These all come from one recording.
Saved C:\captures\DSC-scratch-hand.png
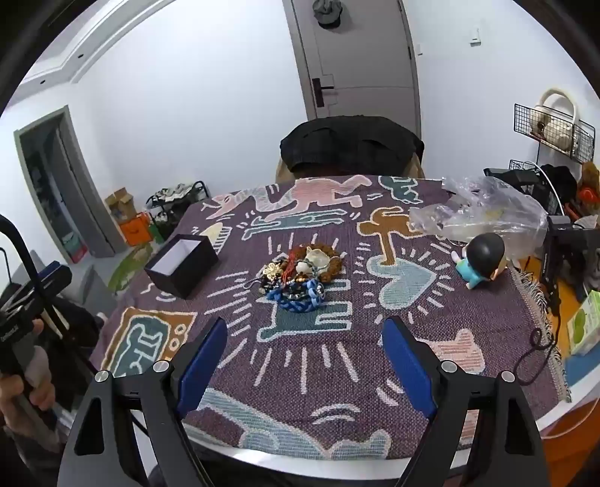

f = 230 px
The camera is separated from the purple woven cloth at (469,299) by 0.269 meters.
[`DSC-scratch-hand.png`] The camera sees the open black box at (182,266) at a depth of 0.367 meters.
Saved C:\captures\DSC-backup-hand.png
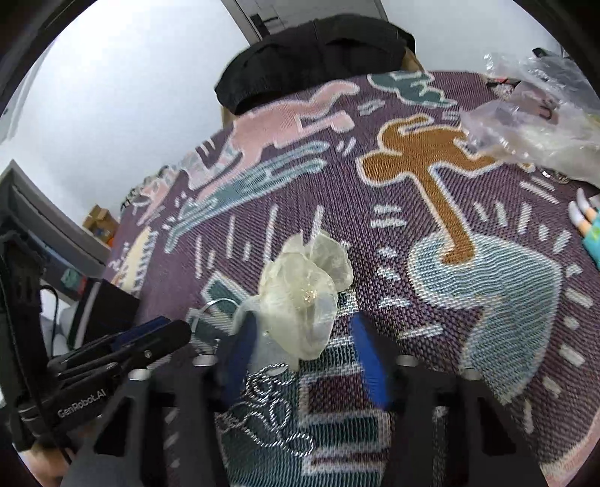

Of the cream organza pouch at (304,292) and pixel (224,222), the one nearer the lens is the cream organza pouch at (304,292).
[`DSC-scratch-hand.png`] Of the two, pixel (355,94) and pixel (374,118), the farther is pixel (355,94).
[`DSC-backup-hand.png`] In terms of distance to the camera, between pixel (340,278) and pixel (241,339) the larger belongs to pixel (340,278).
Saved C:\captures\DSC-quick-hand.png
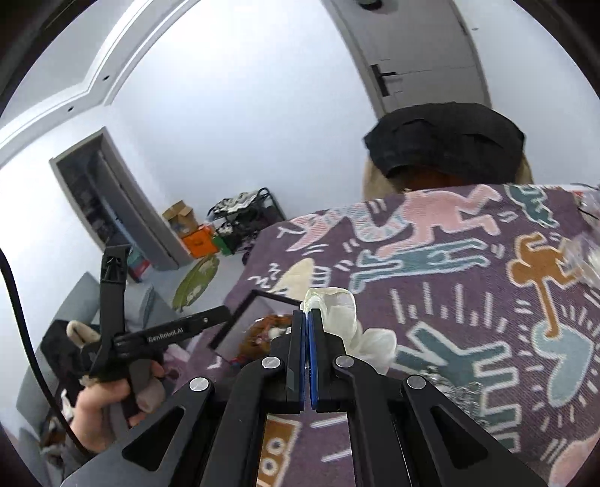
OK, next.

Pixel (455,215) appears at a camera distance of 0.358 meters.
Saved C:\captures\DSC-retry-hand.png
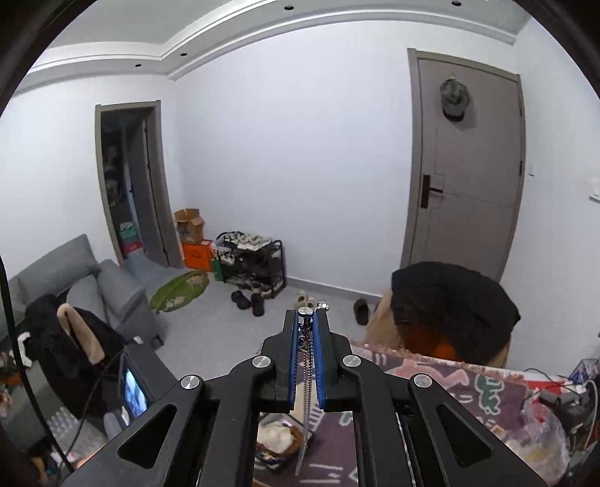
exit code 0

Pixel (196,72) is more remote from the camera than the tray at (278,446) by 1.282 meters.
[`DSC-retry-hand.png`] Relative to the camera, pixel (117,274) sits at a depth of 1.361 meters.
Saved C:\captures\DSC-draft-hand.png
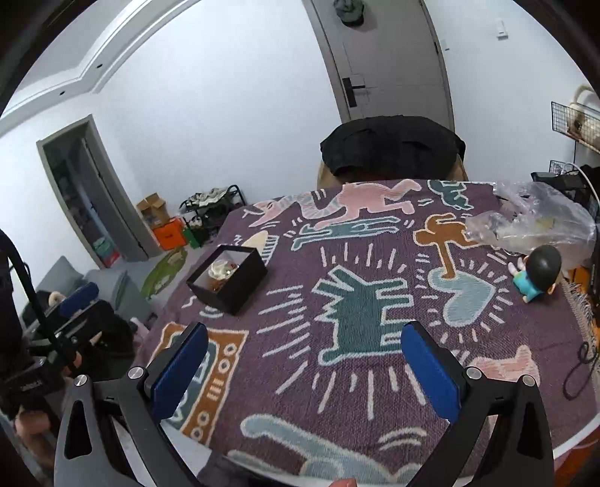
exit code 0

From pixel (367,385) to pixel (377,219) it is 0.350 meters.
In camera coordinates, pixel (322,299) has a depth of 0.354 meters.
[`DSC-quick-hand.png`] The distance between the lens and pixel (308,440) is 0.195 meters.
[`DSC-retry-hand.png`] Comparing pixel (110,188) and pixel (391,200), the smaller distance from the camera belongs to pixel (391,200).
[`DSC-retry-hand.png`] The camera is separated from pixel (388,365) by 0.521 meters.
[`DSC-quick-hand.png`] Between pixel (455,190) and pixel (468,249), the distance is 0.134 meters.
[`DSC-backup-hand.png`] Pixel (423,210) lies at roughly 0.146 meters from the camera.
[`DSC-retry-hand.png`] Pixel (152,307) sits 1.899 meters from the camera.
